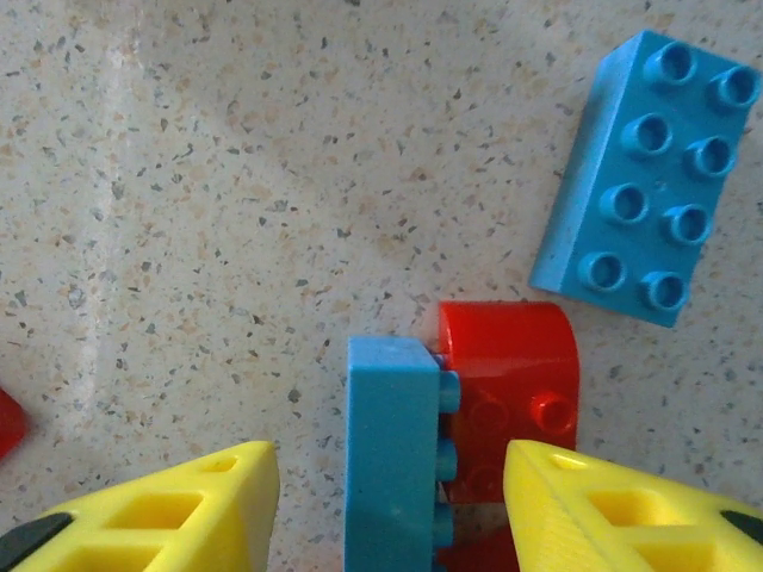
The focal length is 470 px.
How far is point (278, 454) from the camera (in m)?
0.128
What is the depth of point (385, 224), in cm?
12.4
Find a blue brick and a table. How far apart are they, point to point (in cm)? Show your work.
Blue brick: pixel (391, 453), depth ≈ 9.7 cm
Table: pixel (179, 179), depth ≈ 12.0 cm
Gap across the image ≈ 8.3 cm
Depth gap = 12.0 − 9.7 = 2.3 cm
Total distance = √(gap across the image² + depth gap²) = √(8.3² + 2.3²) = 8.6 cm
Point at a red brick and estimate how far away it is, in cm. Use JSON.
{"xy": [510, 399], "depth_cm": 11.0}
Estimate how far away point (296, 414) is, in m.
0.128
